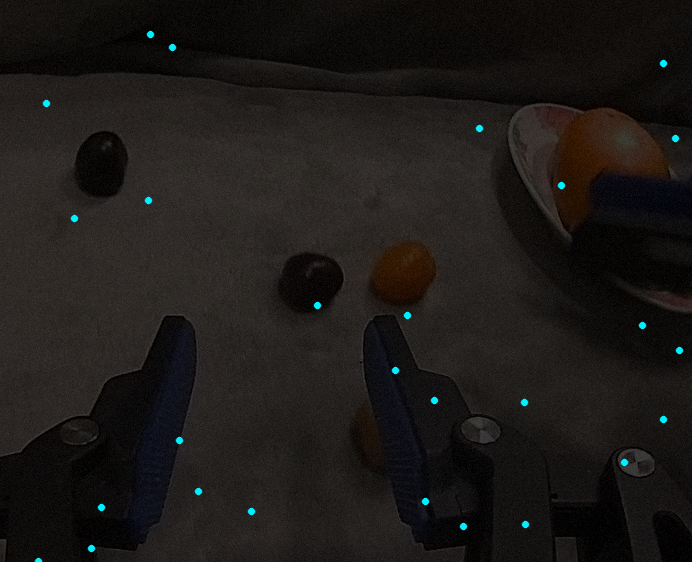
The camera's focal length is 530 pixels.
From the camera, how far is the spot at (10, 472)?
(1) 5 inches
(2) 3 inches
(2) 3 inches
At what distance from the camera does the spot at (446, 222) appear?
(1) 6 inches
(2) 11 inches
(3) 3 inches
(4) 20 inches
(2) 11 inches
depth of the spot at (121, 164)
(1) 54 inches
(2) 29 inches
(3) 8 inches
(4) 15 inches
(3) 8 inches
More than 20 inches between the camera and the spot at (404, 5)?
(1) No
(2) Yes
(1) No
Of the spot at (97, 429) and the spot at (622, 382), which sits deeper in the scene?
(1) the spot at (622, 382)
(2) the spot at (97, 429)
(1) the spot at (622, 382)
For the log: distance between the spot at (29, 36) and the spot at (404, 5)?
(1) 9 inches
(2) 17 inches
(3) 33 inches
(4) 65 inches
(1) 9 inches
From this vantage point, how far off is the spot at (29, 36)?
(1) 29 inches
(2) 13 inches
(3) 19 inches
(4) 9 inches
(4) 9 inches
